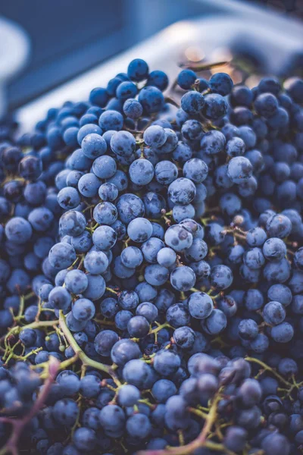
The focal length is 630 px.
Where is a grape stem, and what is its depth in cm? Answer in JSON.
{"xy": [82, 354], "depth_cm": 31.6}
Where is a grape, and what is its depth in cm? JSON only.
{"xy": [105, 342], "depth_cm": 31.8}
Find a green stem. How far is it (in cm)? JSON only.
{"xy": [197, 440], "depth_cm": 27.9}
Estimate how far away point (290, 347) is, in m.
0.350
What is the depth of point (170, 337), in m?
0.329
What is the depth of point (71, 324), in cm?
32.2
